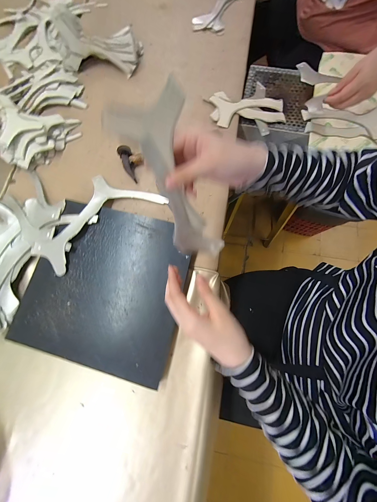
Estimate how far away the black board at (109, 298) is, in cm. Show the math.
Endpoints: (133, 214), (81, 365)
True size: about 31.2 cm
Apparent size = sqrt((133 - 81)^2 + (365 - 214)^2) = 160 px
Focal length: about 210 px
Distance from the camera = focal length * true size / apparent size = 210 * 31.2 / 160 = 41.0 cm
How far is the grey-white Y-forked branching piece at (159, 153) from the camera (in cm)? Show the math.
Endpoints: (142, 108), (215, 254)
True size: about 21.2 cm
Apparent size = sqrt((215 - 142)^2 + (254 - 108)^2) = 163 px
Distance from the camera = focal length * true size / apparent size = 210 * 21.2 / 163 = 27.3 cm
